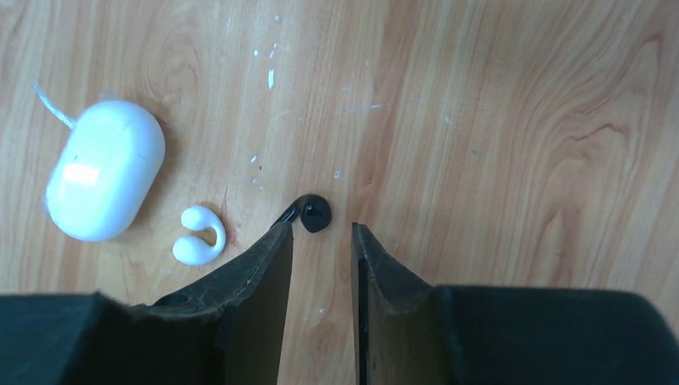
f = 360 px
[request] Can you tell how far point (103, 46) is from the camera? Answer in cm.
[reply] 16.7 centimeters.
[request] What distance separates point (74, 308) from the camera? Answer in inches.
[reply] 1.3 inches.
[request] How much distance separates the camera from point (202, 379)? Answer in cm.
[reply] 6.0 centimeters.
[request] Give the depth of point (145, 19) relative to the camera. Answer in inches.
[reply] 6.5 inches.
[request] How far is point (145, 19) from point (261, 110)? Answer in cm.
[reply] 6.8 centimeters.
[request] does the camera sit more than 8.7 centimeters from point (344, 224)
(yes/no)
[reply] Yes.
